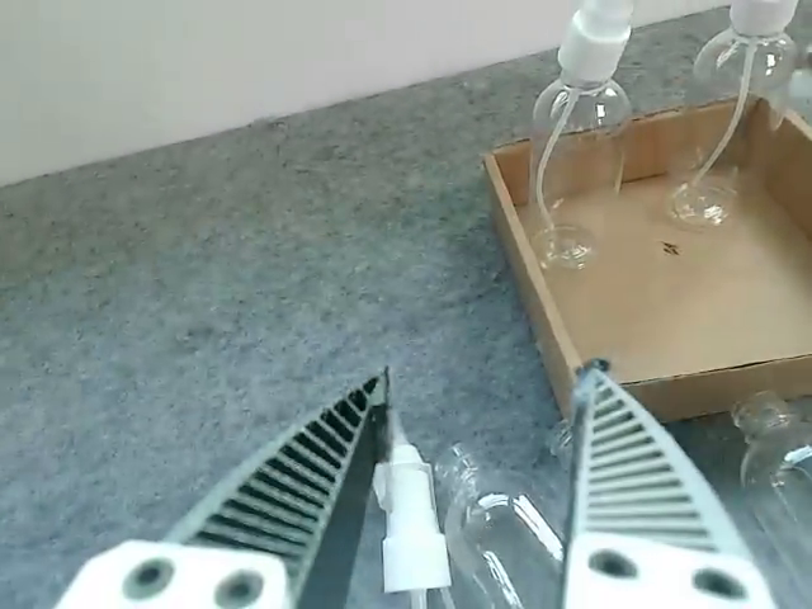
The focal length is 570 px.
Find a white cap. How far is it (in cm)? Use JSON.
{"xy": [599, 31], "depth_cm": 20.6}
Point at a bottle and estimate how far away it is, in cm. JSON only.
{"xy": [581, 113], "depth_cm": 23.3}
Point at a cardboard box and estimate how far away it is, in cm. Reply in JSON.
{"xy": [698, 316], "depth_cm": 27.0}
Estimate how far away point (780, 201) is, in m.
0.30
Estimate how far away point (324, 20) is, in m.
0.40
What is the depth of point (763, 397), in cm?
23.1
